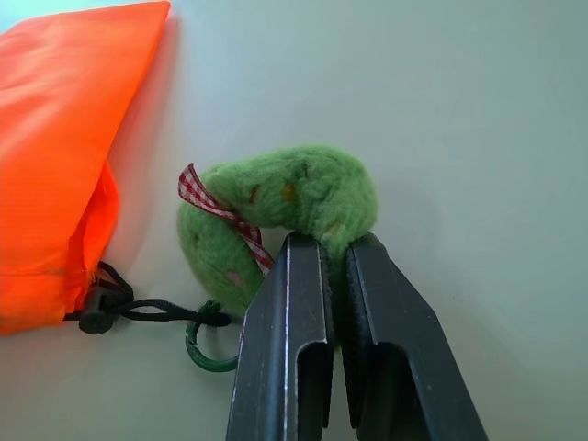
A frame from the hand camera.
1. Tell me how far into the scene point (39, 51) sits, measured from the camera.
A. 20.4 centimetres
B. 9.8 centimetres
A. 20.4 centimetres
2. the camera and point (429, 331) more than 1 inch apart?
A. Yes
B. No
A. Yes
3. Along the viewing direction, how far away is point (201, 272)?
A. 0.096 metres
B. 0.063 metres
A. 0.096 metres
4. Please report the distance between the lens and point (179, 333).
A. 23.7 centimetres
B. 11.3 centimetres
B. 11.3 centimetres
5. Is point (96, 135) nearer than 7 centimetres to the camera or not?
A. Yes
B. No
B. No
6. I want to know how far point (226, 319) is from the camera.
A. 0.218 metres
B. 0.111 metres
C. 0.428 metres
B. 0.111 metres
